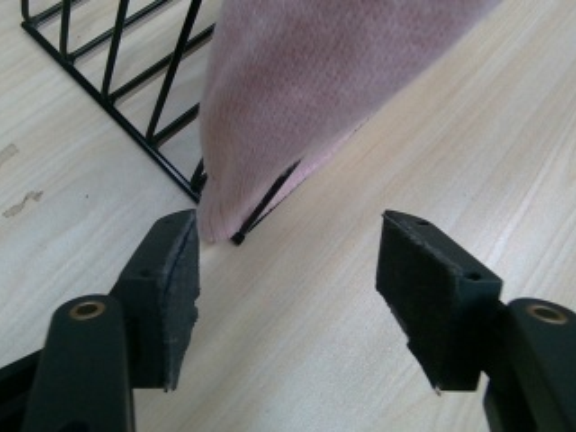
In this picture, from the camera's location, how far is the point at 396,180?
8.33 inches

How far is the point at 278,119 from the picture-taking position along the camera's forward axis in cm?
9.8

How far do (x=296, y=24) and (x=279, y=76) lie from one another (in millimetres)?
12

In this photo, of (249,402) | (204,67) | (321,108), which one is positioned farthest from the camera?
(204,67)

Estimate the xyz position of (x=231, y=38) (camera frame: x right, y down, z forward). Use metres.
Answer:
(-0.014, -0.043, 0.093)

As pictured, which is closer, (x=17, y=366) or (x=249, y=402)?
(x=17, y=366)

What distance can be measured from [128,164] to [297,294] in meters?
0.103

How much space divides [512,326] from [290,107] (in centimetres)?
6.3

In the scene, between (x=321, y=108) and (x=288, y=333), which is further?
(x=288, y=333)

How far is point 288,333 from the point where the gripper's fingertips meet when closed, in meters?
0.078

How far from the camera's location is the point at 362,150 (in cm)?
21.3

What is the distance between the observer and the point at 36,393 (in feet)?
0.158

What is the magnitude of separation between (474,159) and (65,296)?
0.219 metres

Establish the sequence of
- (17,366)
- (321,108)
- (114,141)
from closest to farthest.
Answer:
(17,366), (321,108), (114,141)

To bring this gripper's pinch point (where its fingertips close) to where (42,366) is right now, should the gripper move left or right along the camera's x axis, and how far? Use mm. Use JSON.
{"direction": "left", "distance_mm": 35}

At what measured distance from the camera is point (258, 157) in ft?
0.362

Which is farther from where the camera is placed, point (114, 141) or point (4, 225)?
point (114, 141)

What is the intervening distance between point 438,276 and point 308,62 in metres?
0.052

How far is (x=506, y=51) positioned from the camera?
25.5cm

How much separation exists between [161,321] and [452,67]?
0.237 meters

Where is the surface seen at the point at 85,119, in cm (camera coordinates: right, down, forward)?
(-10.1, -4.8, 18.7)

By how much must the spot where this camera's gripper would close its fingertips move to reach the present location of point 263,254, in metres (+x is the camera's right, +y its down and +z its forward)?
(-0.012, 0.011, 0.072)

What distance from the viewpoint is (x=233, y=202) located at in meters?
0.137

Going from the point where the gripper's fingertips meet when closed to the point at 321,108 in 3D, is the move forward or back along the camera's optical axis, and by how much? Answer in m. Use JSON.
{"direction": "back", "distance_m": 0.022}

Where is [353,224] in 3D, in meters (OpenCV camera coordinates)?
(0.032, 0.004, 0.199)

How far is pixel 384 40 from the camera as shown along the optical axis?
0.078m

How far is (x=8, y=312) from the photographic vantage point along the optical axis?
15.5 centimetres
